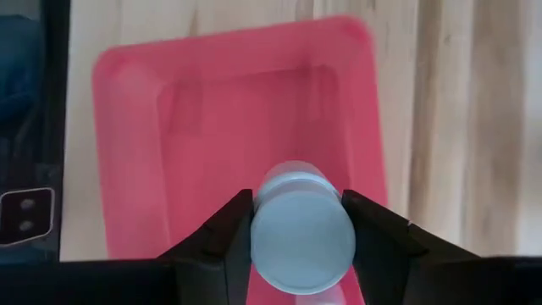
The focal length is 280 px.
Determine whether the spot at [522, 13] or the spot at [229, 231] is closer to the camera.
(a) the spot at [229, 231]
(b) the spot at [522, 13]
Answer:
(a) the spot at [229, 231]
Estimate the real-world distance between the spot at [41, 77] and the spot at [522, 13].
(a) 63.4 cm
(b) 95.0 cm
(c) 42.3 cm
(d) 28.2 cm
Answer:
(c) 42.3 cm
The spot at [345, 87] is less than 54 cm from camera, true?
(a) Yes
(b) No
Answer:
(a) Yes
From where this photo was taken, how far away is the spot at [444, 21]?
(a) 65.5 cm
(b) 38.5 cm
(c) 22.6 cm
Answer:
(c) 22.6 cm
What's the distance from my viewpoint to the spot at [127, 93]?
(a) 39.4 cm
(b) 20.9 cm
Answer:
(b) 20.9 cm
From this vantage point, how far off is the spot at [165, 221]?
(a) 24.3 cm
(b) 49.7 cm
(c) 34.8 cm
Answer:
(a) 24.3 cm
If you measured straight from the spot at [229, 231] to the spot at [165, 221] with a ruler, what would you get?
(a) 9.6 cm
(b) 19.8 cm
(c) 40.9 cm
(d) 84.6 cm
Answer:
(b) 19.8 cm
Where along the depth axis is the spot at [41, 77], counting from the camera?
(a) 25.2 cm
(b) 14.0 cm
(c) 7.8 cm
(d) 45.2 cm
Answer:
(a) 25.2 cm
